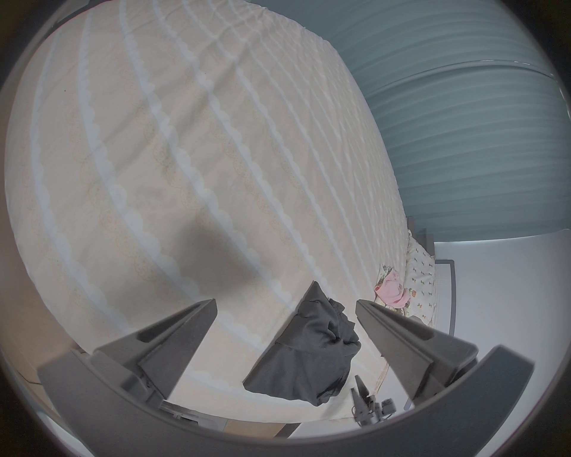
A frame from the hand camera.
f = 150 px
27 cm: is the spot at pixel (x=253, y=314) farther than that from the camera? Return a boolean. False
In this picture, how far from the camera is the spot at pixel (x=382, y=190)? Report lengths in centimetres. I'd say 64 cm.
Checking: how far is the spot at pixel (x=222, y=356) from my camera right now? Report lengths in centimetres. 15 cm or so.
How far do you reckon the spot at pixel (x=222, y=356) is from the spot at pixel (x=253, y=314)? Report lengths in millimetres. I get 68 mm.
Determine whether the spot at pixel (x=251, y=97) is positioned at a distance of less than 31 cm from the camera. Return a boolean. True
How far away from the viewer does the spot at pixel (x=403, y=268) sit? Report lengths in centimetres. Approximately 92 cm.
